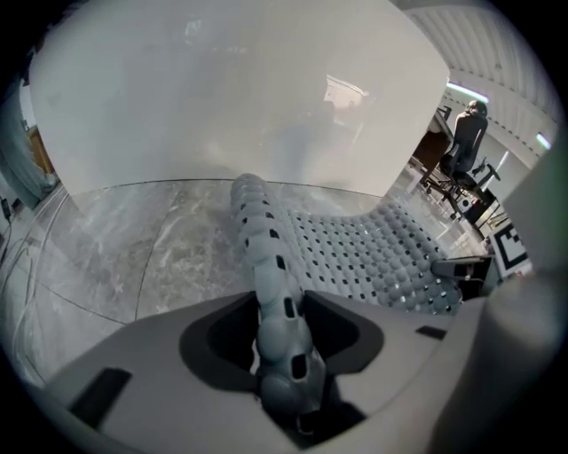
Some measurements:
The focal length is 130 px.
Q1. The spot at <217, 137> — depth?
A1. Roughly 279 millimeters

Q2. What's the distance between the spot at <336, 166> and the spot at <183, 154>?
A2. Roughly 440 millimeters

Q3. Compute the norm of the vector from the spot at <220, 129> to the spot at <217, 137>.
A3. Roughly 21 millimeters

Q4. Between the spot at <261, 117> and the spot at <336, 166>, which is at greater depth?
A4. The spot at <336, 166>

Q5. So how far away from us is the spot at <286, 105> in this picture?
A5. Roughly 249 millimeters

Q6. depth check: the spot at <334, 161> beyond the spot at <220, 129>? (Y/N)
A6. Y

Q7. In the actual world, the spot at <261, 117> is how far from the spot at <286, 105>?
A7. Roughly 66 millimeters

